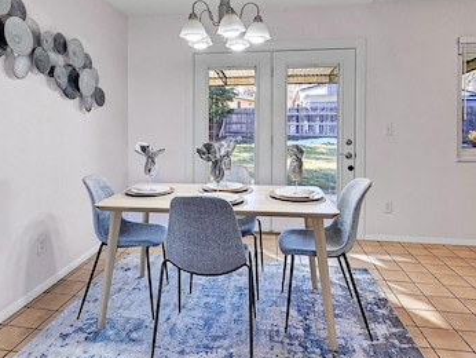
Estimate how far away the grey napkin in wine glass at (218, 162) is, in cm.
239.8
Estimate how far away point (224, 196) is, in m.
2.251
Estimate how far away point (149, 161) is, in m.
2.396
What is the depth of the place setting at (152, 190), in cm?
246.5
